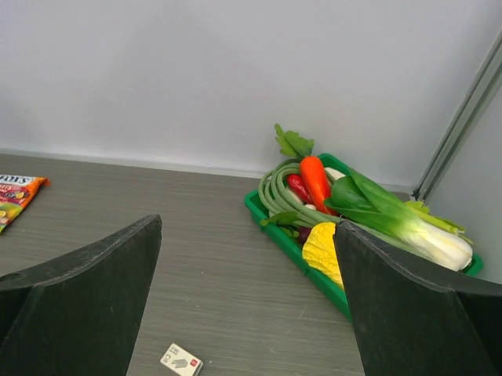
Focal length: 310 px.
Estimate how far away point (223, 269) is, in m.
0.573
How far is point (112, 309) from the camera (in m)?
0.100
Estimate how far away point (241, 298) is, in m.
0.531
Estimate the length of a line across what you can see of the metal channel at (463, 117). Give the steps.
True span ≈ 4.3 cm
Edges: (455, 113), (475, 124)
Apparent span = √((475 − 455)² + (124 − 113)²) = 23 px
